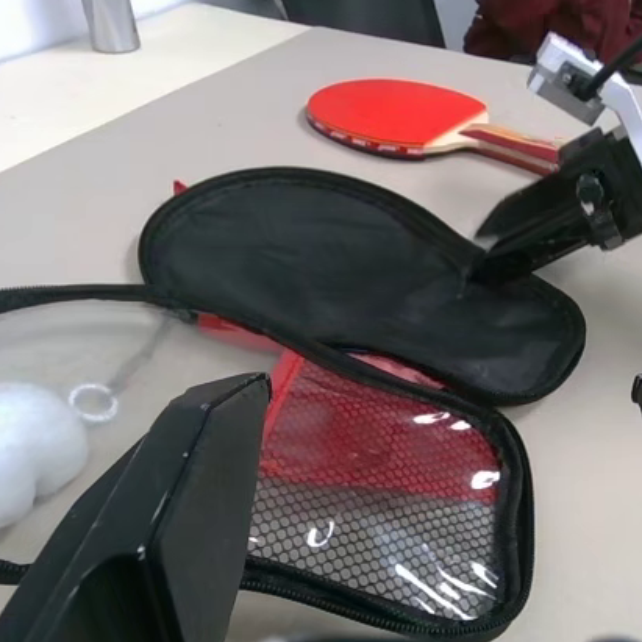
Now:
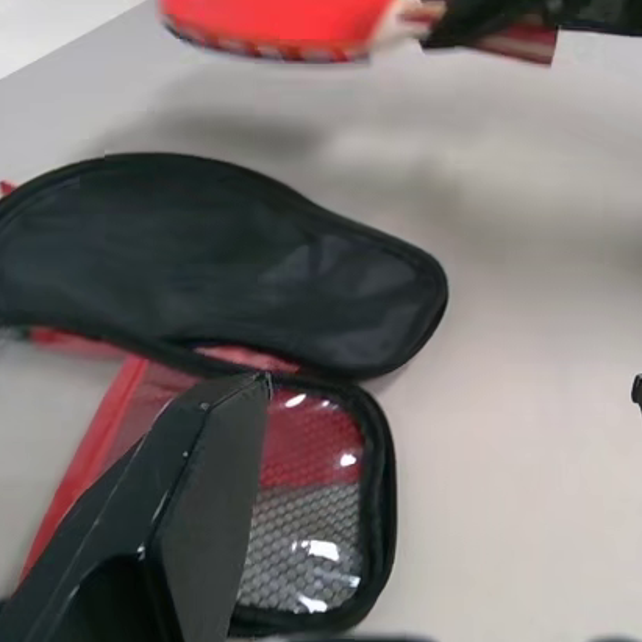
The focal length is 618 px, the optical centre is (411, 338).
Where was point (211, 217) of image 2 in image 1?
[361, 236]
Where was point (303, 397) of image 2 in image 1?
[446, 415]
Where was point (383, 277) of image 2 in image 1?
[523, 312]
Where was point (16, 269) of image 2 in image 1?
[186, 259]
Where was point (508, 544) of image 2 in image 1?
[640, 589]
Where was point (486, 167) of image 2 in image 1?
hidden
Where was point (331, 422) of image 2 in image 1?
[470, 442]
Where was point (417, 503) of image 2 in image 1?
[551, 533]
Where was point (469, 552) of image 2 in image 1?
[601, 589]
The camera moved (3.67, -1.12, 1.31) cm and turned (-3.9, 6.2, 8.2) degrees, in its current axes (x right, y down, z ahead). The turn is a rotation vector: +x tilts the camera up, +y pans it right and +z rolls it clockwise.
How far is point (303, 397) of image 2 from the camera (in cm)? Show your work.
Match in image 1: (446, 415)
Lens distortion: small
Corrected for the turn = (446, 415) rotated by (3.9, -6.2, -8.2) degrees = (387, 372)
Disparity in x = 387 − 303 = 84 px
Pixels from centre = 387 − 411 = -24 px
Depth = (focal length × move right − pixels from centre × move ahead) / disparity = (618 × 3.67 − (-24) × 1.31) / 84 = (2268.06 − (-31.44)) / 84 = 2299.5 / 84 = 27.4 cm
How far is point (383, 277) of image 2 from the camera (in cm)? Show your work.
Match in image 1: (523, 312)
Lens distortion: small
Corrected for the turn = (523, 312) rotated by (3.9, -6.2, -8.2) degrees = (448, 260)
Disparity in x = 448 − 383 = 65 px
Pixels from centre = 448 − 411 = 37 px
Depth = (focal length × move right − pixels from centre × move ahead) / disparity = (618 × 3.67 − 37 × 1.31) / 65 = (2268.06 − 48.47) / 65 = 2219.59 / 65 = 34.1 cm
